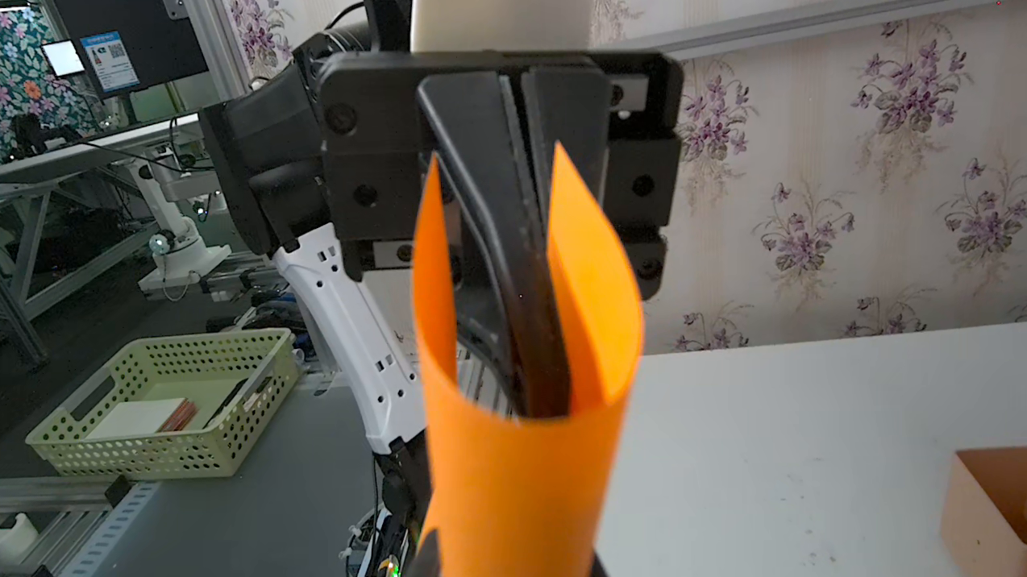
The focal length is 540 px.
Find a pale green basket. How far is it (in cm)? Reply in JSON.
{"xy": [196, 365], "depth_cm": 88.6}
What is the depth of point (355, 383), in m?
0.484
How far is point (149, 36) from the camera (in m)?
0.761
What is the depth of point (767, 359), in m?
0.711
